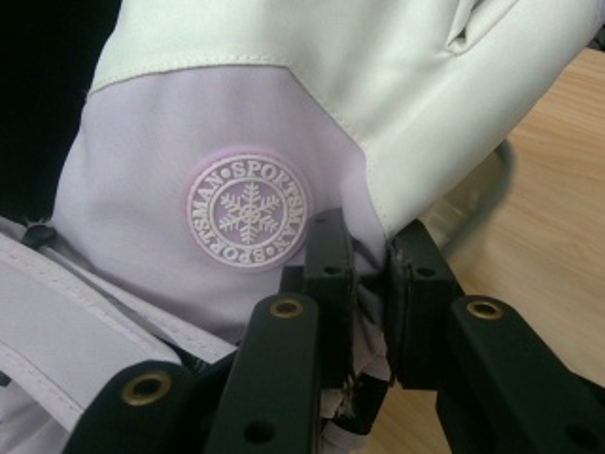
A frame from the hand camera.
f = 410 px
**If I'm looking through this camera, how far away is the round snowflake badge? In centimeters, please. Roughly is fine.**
9cm.

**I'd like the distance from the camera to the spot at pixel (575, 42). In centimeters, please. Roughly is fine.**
8cm.

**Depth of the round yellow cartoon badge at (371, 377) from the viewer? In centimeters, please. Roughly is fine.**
I can't see the round yellow cartoon badge here.

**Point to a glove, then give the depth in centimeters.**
(233, 142), 8cm

